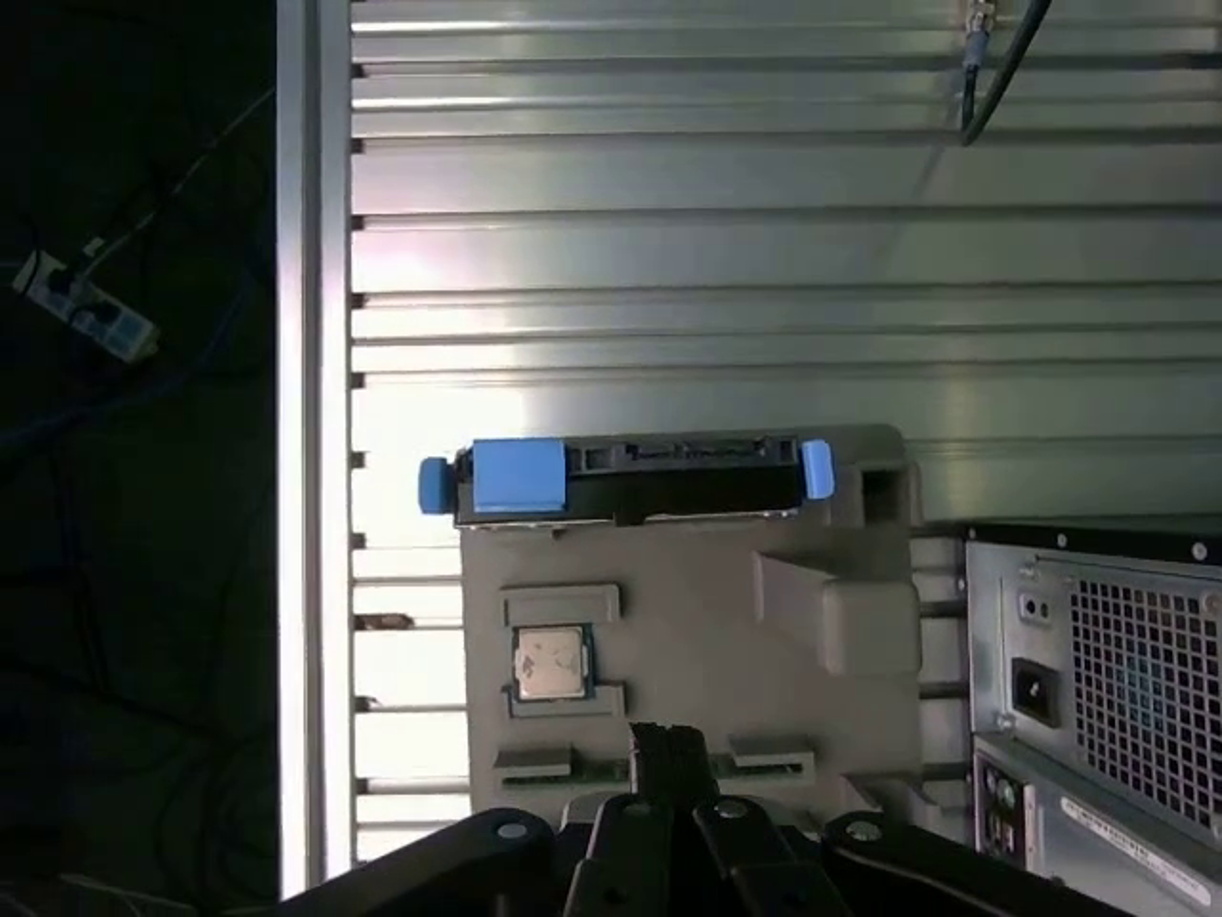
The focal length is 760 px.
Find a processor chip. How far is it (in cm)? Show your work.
Position in the image: (548, 654)
Opposite edges: (514, 663), (589, 663)
Apparent span = 589 - 514 = 75 px
True span ≈ 3.5 cm
Distance = focal length × true span / apparent span = 760 × 3.5 / 75 = 35.5 cm
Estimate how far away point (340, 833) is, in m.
0.36
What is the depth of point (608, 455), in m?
0.22
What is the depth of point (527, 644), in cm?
35.5
